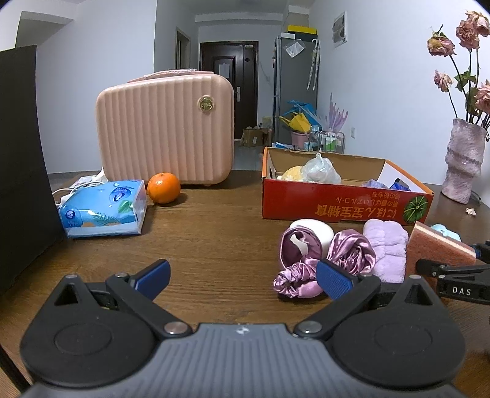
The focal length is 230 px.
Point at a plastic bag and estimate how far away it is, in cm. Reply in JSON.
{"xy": [318, 169], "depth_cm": 33.6}
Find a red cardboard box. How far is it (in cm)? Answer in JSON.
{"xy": [351, 202], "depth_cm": 34.7}
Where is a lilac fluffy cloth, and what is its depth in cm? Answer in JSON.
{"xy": [386, 237], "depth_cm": 24.1}
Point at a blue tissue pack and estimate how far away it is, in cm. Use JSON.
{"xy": [113, 208], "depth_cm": 30.4}
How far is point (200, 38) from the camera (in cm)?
373.1
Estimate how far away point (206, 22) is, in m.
3.482
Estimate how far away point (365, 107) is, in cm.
147.1
